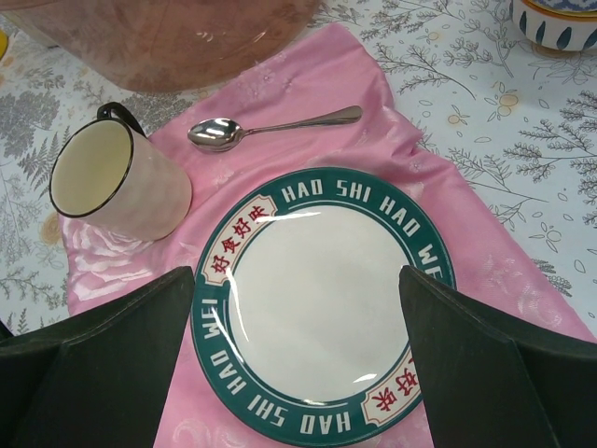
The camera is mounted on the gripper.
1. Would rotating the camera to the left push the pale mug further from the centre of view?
no
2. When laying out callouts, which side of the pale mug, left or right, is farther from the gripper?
left
